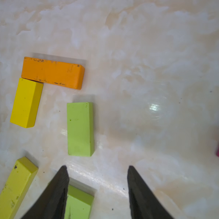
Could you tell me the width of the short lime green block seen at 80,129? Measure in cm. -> approximately 3.2 cm
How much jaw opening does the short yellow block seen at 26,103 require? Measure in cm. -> approximately 3.2 cm
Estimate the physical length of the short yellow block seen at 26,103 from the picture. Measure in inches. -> approximately 2.3 in
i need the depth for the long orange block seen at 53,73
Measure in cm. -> approximately 15.6 cm
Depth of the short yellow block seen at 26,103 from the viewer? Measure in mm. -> approximately 164 mm
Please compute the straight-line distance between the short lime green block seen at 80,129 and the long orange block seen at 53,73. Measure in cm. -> approximately 7.5 cm
